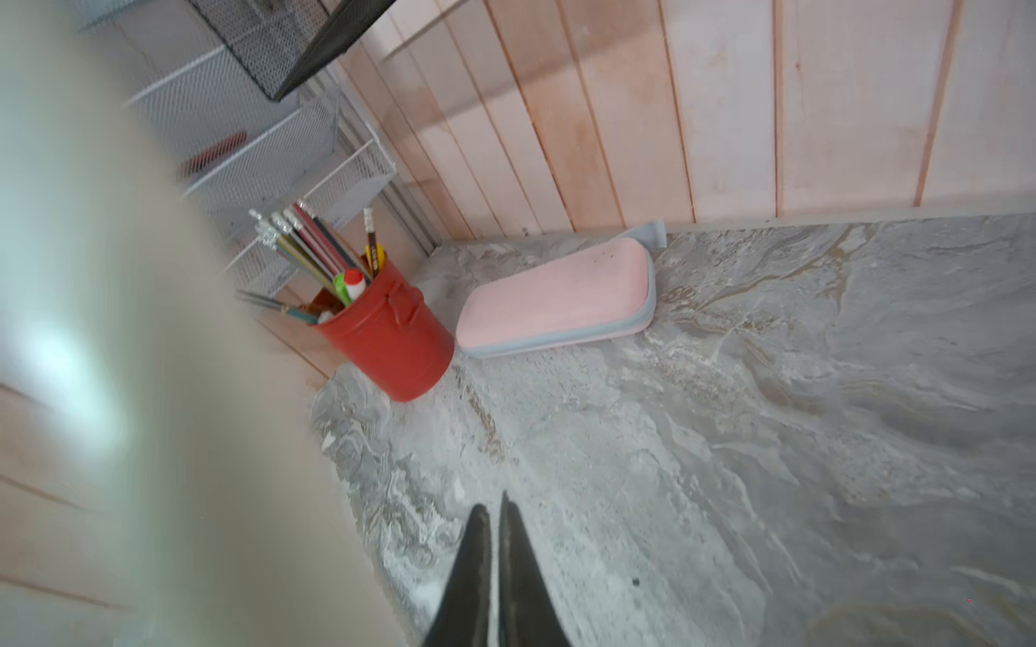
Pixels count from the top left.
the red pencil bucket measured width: 110mm
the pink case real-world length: 172mm
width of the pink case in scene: 73mm
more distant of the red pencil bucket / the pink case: The red pencil bucket
